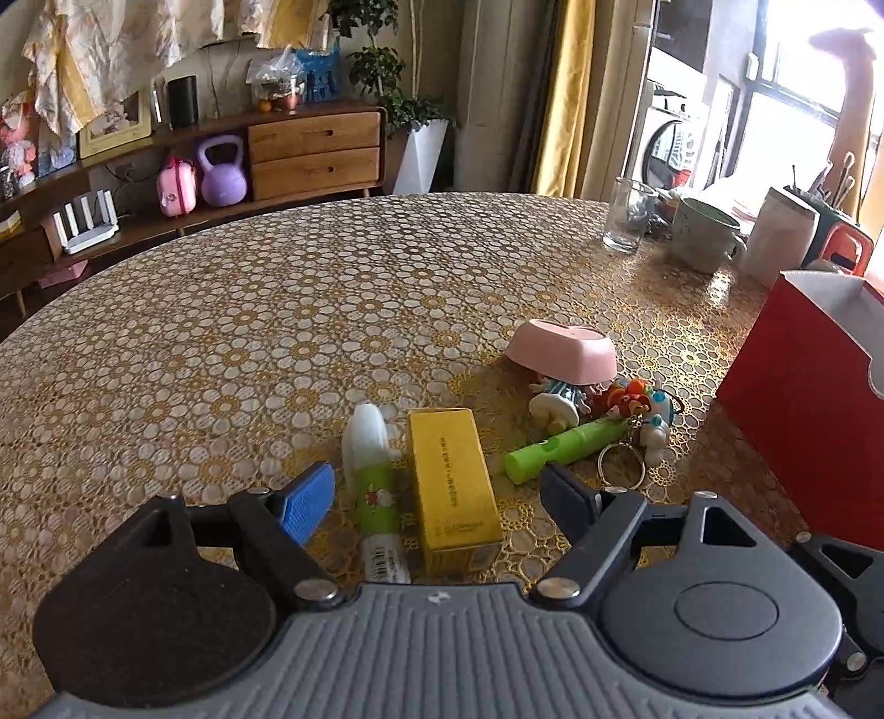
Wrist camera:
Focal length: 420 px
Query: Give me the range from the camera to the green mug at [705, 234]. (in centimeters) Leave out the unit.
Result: 39
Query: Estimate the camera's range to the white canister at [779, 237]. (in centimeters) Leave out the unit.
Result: 38
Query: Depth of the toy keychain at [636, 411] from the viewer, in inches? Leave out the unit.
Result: 8
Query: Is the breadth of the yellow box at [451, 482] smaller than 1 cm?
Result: No.
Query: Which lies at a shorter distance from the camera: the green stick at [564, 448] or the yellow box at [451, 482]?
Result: yellow box
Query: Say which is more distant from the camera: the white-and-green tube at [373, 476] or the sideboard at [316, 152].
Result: sideboard
